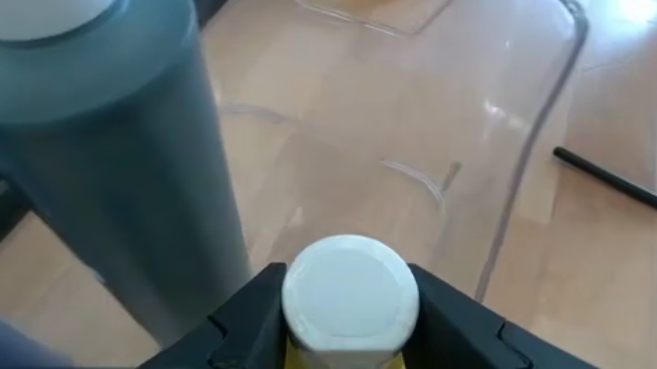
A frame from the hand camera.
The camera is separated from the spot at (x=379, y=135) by 25.4 cm.
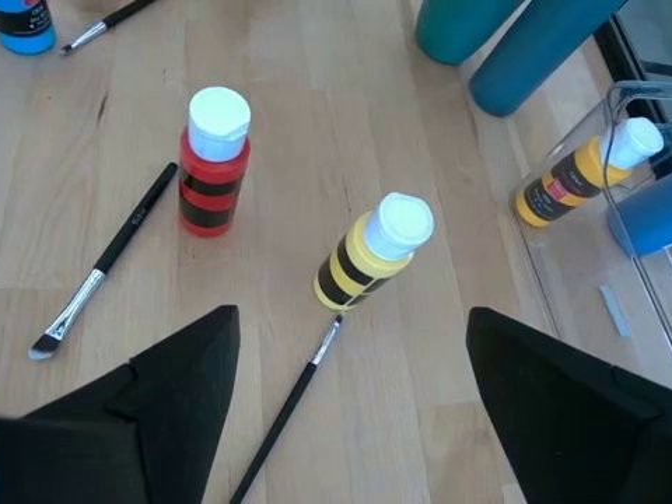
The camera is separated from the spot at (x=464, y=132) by 38.3 cm.
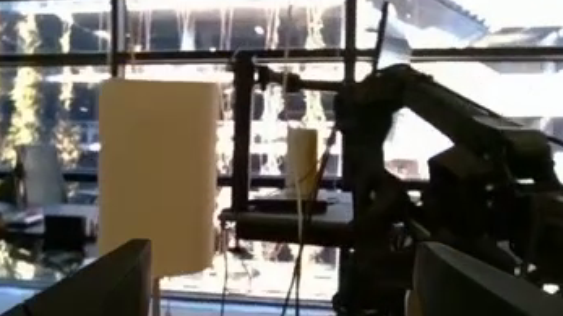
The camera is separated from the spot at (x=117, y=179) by 64.1 cm.
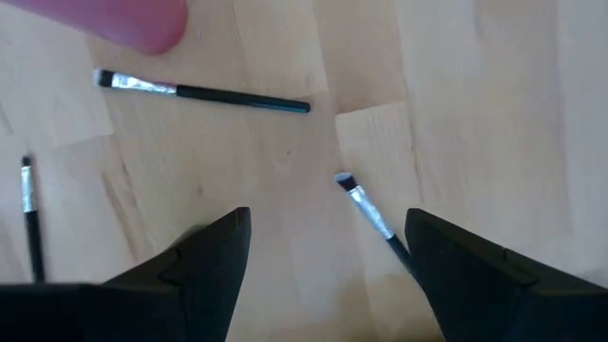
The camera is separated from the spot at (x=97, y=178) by 20.4 cm.
